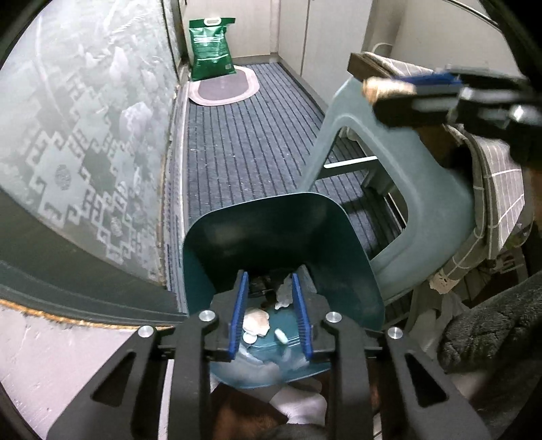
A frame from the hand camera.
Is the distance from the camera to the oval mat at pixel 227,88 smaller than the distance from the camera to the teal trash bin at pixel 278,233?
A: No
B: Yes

A

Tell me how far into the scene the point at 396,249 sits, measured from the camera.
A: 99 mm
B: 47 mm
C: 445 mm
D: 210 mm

D

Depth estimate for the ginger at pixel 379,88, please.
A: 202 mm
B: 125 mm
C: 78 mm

C

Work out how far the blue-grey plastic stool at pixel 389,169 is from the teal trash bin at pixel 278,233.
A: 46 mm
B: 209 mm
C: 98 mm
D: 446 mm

B

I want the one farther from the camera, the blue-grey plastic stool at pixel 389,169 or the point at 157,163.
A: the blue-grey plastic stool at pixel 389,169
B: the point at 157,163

B

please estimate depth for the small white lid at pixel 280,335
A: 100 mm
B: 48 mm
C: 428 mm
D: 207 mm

C

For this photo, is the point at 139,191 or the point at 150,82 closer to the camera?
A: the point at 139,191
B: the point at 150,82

A

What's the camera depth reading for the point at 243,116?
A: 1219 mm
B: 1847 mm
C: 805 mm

C

